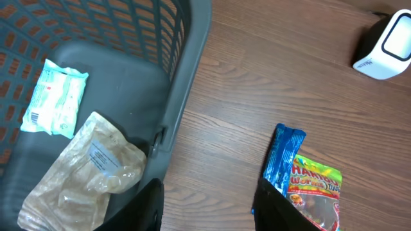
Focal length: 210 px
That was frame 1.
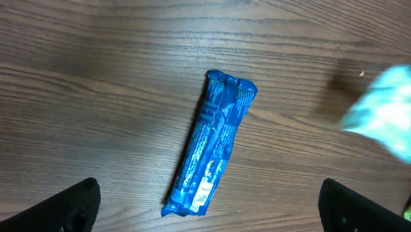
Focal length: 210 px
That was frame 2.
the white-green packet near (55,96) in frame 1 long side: 12.0 cm
